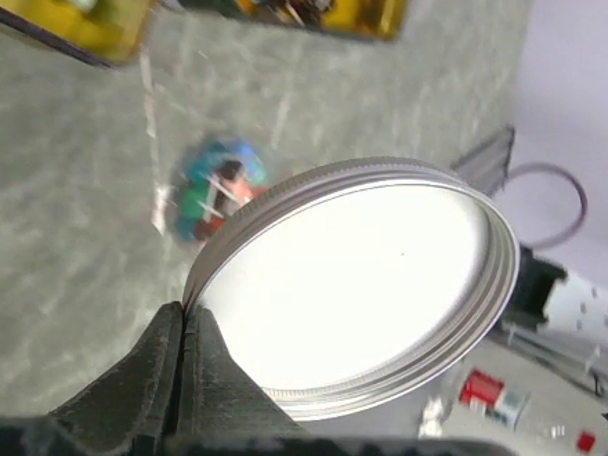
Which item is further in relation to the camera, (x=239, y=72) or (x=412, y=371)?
(x=239, y=72)

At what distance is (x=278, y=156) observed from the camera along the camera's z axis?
0.44 m

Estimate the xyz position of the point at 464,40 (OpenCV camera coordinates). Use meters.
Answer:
(0.159, -0.189, 0.640)

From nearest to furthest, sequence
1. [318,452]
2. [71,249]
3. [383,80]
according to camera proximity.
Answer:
1. [318,452]
2. [71,249]
3. [383,80]

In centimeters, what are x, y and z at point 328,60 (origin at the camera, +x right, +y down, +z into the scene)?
(1.6, -12.3, 45.0)

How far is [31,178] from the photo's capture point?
0.28 metres

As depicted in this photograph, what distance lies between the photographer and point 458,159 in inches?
28.98

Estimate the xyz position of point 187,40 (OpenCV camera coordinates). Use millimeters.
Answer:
(-66, -105, 332)

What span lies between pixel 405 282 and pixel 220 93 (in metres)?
0.24

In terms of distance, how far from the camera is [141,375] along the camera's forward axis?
93 mm

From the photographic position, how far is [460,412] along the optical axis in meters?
1.07

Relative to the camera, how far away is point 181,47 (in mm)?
330

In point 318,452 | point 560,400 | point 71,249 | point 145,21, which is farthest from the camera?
point 560,400

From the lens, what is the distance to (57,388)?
0.33m

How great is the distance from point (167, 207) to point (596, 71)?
0.61 metres

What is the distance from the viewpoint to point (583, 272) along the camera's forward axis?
2.874ft

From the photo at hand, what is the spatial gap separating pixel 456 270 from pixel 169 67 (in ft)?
0.74

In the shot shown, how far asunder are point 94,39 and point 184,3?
0.07 m

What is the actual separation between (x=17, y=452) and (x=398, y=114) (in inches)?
22.21

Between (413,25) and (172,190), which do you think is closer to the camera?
(172,190)

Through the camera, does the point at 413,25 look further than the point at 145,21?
Yes

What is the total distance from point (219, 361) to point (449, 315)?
0.09 meters

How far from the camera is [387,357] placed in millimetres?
172
